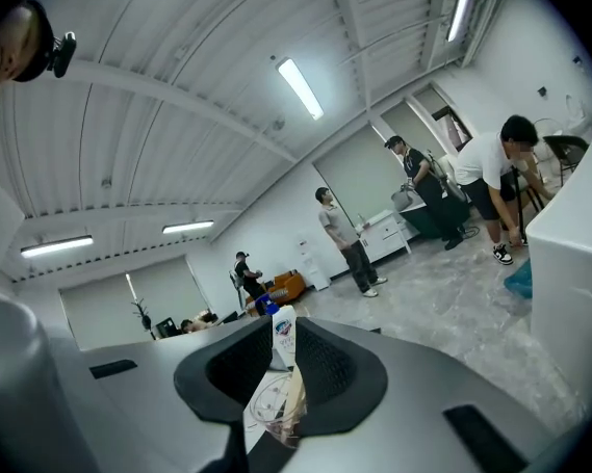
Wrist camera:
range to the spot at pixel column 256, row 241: 4211 millimetres.
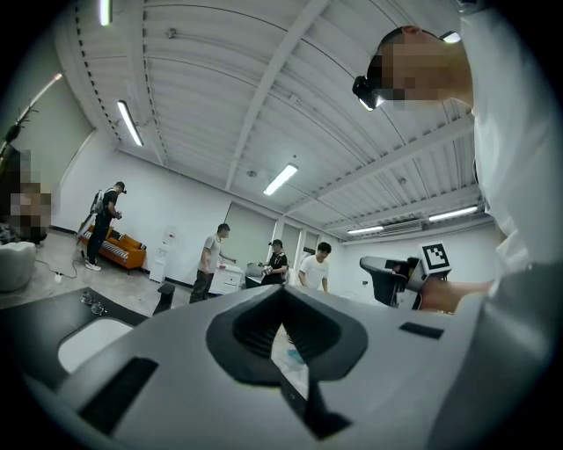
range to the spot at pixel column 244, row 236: 3748 millimetres.
